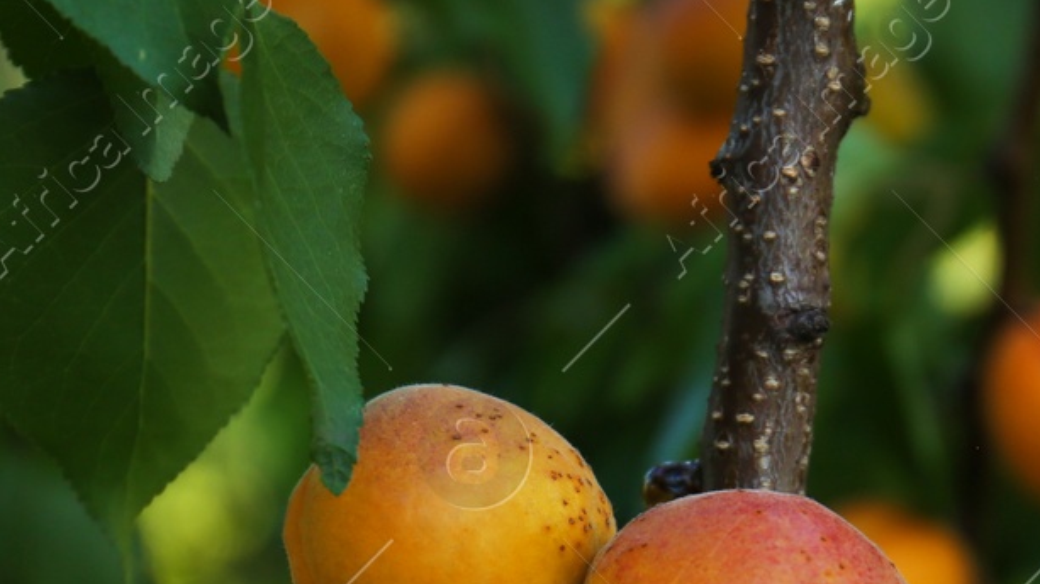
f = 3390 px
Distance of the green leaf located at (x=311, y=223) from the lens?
roughly 46.7 cm
